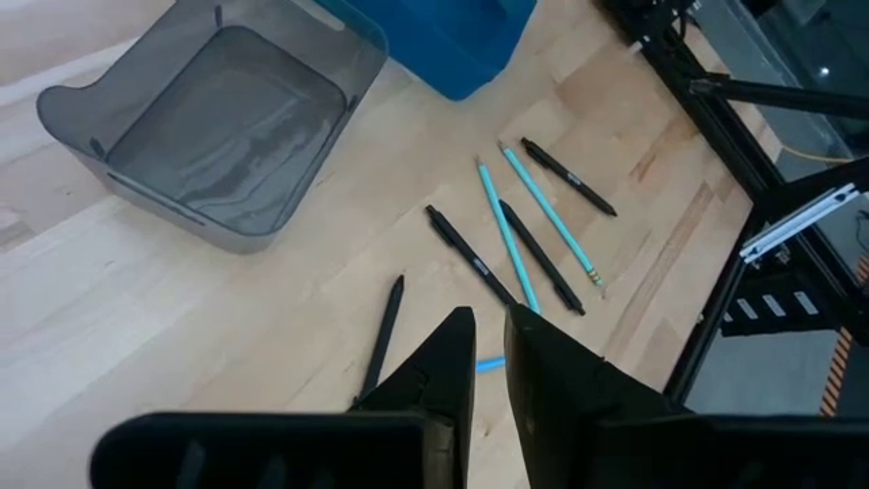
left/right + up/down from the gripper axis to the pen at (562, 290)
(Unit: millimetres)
114 mm to the right / 136 mm down.

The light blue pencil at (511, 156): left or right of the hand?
Right.

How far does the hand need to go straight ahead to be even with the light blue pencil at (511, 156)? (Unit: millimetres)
About 371 mm.

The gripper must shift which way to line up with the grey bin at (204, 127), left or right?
Left.

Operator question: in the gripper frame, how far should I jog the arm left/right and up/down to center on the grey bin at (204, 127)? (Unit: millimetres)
193 mm to the left / 28 mm up.

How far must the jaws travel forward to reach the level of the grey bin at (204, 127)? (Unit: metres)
About 0.254 m.

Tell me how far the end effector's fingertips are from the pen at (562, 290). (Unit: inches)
About 14.0 in.

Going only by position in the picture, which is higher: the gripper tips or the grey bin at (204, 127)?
The grey bin at (204, 127).

